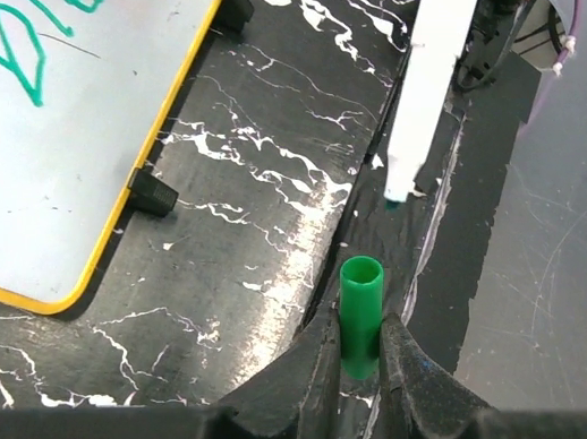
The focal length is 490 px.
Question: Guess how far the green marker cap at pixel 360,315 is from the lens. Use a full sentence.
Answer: The z-distance from the camera to the green marker cap at pixel 360,315 is 0.128 m.

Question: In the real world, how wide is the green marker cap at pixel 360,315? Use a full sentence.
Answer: A grasp on the green marker cap at pixel 360,315 requires a jaw opening of about 0.011 m.

